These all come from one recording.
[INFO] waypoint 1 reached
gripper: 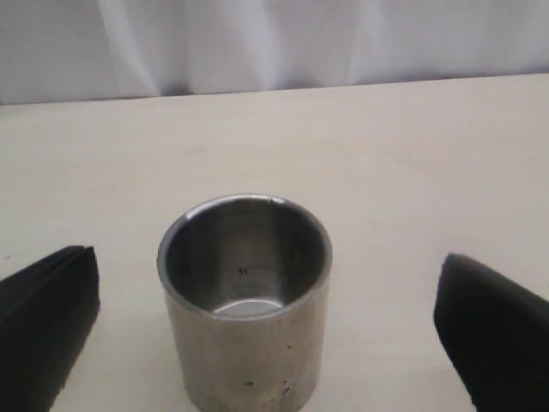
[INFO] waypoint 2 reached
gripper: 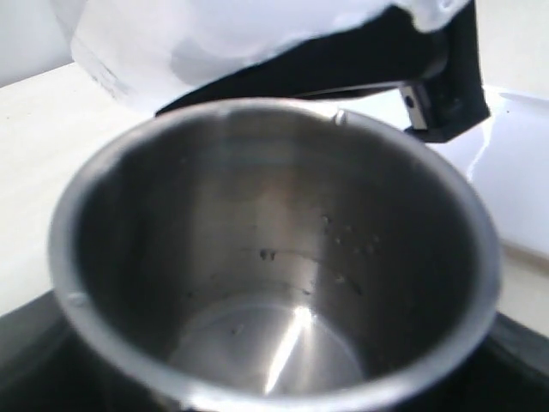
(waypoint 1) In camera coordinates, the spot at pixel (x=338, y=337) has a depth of 22.6 cm.
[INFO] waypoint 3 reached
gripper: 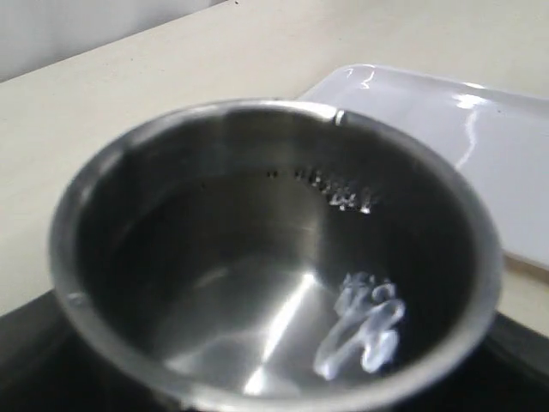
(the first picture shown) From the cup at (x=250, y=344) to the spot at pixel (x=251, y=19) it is 36.6 cm.
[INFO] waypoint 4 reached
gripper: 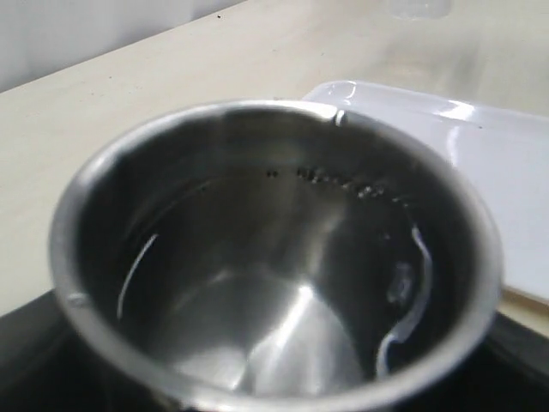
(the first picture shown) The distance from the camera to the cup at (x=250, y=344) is 15.1 cm.
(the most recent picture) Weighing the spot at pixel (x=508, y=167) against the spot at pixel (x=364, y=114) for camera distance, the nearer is the spot at pixel (x=508, y=167).
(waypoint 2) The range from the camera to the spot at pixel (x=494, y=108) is 33.6 cm.
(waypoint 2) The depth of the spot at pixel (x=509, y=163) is 27.5 cm.
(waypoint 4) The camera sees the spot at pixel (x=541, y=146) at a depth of 30.0 cm.
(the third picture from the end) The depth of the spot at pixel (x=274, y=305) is 12.8 cm.
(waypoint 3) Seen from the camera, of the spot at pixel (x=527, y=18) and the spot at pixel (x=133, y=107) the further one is the spot at pixel (x=527, y=18).
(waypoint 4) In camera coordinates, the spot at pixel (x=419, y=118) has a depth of 33.6 cm.
